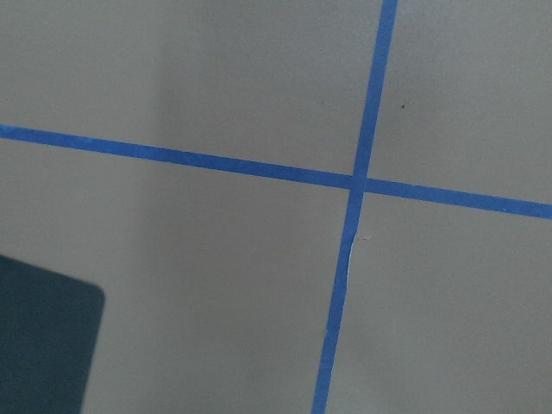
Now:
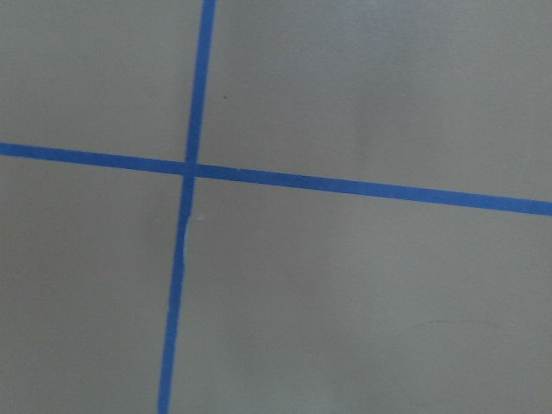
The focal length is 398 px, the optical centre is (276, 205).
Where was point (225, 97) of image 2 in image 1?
[402, 106]
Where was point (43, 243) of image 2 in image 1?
[189, 261]
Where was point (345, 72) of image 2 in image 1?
[538, 82]
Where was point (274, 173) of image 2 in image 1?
[453, 190]
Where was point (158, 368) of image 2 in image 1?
[310, 396]
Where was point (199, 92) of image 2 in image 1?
[374, 100]
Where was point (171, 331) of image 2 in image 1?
[327, 357]
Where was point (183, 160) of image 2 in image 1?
[351, 174]
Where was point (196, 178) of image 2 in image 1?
[364, 194]
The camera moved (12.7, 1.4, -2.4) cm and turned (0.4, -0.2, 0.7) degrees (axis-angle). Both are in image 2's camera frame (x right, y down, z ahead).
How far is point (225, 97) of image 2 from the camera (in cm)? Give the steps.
In image 1: (402, 106)
Lens distortion: small
With the camera's turn undone = (402, 106) rotated by (-0.4, 0.2, -0.7) degrees = (402, 107)
Parallax in x = 402 - 225 = 177 px
Pixels from centre = 402 - 276 = 126 px
Depth = (focal length × move right - pixels from centre × move ahead) / parallax = (398 × 12.7 - 126 × (-2.4)) / 177 = (5054.6 - (-302.4)) / 177 = 5357 / 177 = 30.3 cm
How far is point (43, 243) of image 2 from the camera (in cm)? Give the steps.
In image 1: (189, 261)
Lens distortion: small
With the camera's turn undone = (189, 261) rotated by (-0.4, 0.2, -0.7) degrees = (191, 265)
Parallax in x = 191 - 43 = 148 px
Pixels from centre = 191 - 276 = -85 px
Depth = (focal length × move right - pixels from centre × move ahead) / parallax = (398 × 12.7 - (-85) × (-2.4)) / 148 = (5054.6 - 204) / 148 = 4850.6 / 148 = 32.8 cm
